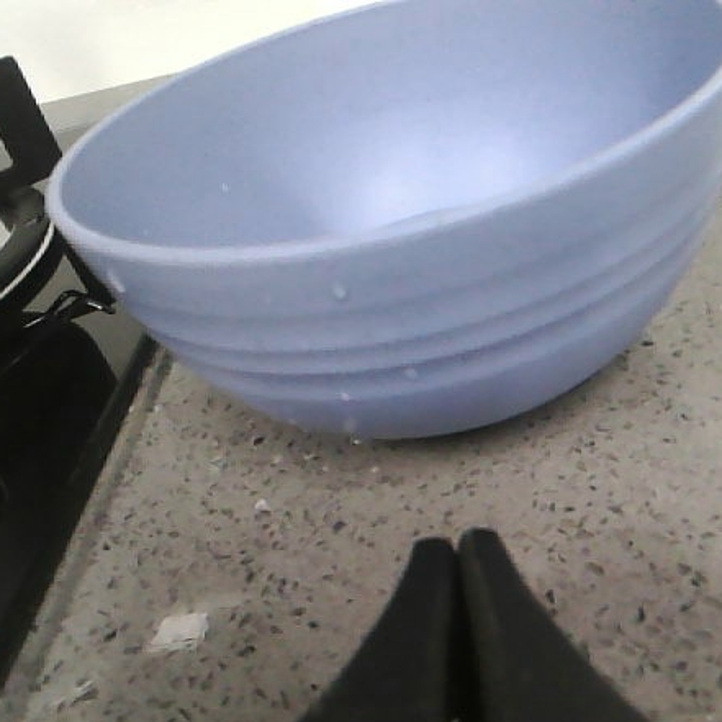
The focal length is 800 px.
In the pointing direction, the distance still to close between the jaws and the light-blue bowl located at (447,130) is 17 centimeters.
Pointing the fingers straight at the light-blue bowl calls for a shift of 0 centimeters to the left and 5 centimeters up.
